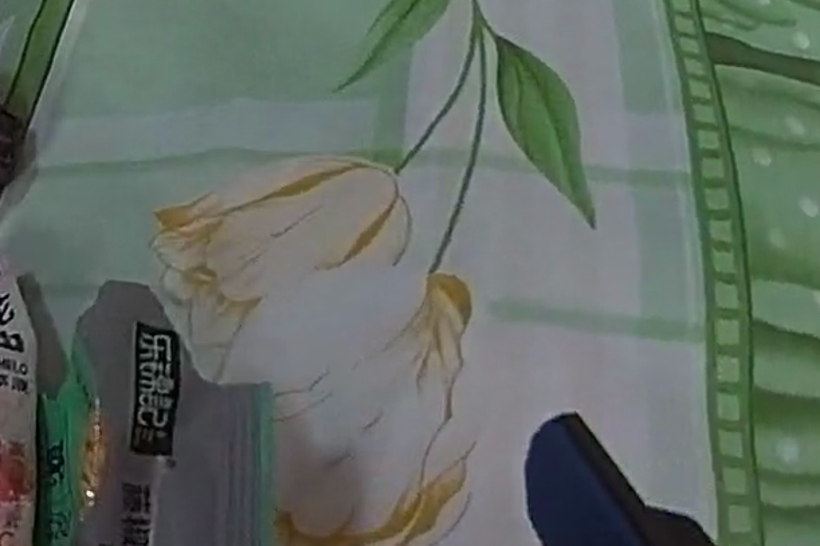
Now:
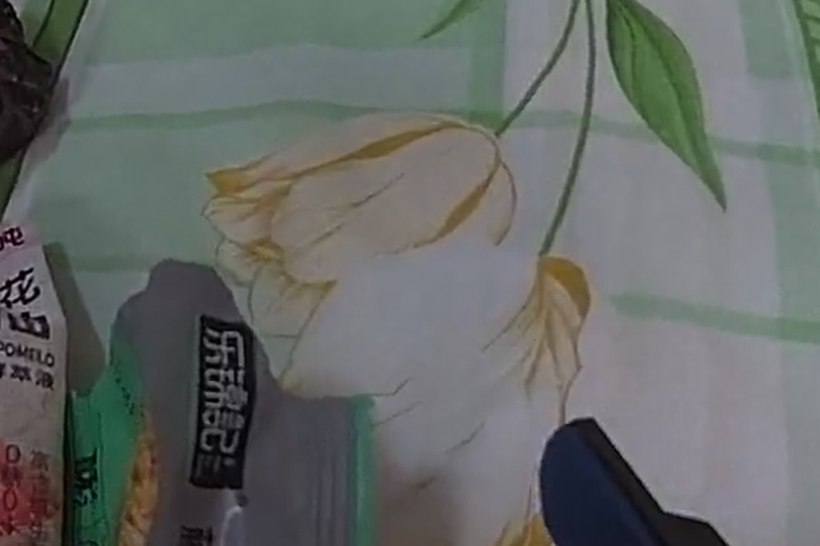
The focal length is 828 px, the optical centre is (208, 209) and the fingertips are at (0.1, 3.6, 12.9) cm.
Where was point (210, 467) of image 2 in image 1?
[145, 437]
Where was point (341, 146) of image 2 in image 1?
[266, 186]
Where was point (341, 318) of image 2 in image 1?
[264, 329]
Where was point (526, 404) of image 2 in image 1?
[418, 395]
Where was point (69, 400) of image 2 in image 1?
[40, 401]
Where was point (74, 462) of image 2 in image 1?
[45, 451]
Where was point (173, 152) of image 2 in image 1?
[126, 193]
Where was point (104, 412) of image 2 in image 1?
[68, 409]
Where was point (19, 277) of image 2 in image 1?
out of view
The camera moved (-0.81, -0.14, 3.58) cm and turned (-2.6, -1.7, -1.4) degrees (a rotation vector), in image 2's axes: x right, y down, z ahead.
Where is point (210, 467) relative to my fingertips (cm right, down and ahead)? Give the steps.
Same point in image 1: (145, 437)
Lens distortion: small
With the camera's turn undone = (145, 437) rotated by (2.6, 1.7, 1.4) degrees = (165, 395)
Disparity in y = 395 − 467 = -72 px
Pixels from centre = 395 − 209 = 186 px
Depth = (focal length × move down − pixels from centre × move ahead) ÷ disparity = (828 × (-0.14) − 186 × 3.58) ÷ (-72) = (-115.92 − 665.88) ÷ (-72) = -781.8 ÷ (-72) = 10.9 cm
Right of the camera = (x − centre x) × depth ÷ focal length = (210 − 208) × 10.9 ÷ 828 = 0.0 cm
Down from the camera = (y − centre y) × depth ÷ focal length = (467 − 209) × 10.9 ÷ 828 = 3.4 cm
From the fingertips = (right, down, depth) − fingertips = (0.0, 3.4, 10.9) − (0.1, 3.6, 12.9) = (-0.1, -0.2, -2.0) cm
Would closing now pinch that exact spot? yes
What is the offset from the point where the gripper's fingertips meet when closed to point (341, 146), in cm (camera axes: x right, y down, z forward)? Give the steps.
Same point in image 1: (266, 186)
Lens distortion: small
With the camera's turn undone = (266, 186) rotated by (2.6, 1.7, 1.4) degrees = (292, 150)
Disparity in x = 292 − 341 = -49 px
Pixels from centre = 292 − 208 = 84 px
Depth = (focal length × move right − pixels from centre × move ahead) ÷ disparity = (828 × (-0.81) − 84 × 3.58) ÷ (-49) = (-670.68 − 300.72) ÷ (-49) = -971.4 ÷ (-49) = 19.8 cm
Right of the camera = (x − centre x) × depth ÷ focal length = (341 − 208) × 19.8 ÷ 828 = 3.2 cm
Down from the camera = (y − centre y) × depth ÷ focal length = (146 − 209) × 19.8 ÷ 828 = -1.5 cm
From the fingertips = (right, down, depth) − fingertips = (3.2, -1.5, 19.8) − (0.1, 3.6, 12.9) = (3.1, -5.1, 6.9) cm
Would closing now pinch that exact spot? no
